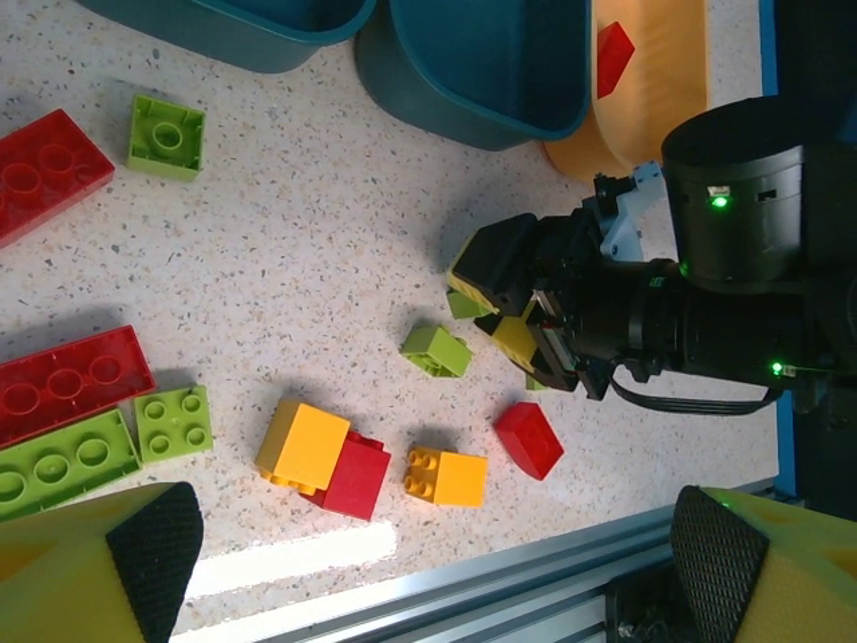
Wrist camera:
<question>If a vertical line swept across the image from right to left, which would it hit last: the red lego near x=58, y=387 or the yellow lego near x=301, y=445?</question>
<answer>The red lego</answer>
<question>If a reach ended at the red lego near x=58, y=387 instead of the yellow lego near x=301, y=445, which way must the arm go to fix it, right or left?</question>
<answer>Right</answer>
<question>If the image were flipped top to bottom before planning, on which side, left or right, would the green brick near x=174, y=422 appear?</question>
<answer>Left</answer>
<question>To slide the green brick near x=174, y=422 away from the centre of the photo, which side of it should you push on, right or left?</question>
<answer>Right</answer>
